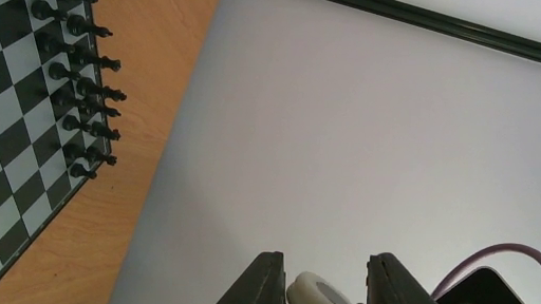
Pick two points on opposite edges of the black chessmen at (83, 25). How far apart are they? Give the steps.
Physical size: about 3.1 cm
Opposite edges: (66, 24), (103, 27)
Size in the image = sqrt((103 - 66)^2 + (27 - 24)^2) = 37 px
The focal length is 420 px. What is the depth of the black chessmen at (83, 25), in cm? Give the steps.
Depth = focal length * physical size / size in the image = 420 * 3.1 / 37 = 35.2 cm
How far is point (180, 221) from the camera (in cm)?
77.1
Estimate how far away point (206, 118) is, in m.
0.815
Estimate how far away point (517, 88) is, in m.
0.864
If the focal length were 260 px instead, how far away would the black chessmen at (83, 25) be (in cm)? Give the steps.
Depth = focal length * physical size / size in the image = 260 * 3.1 / 37 = 21.8 cm
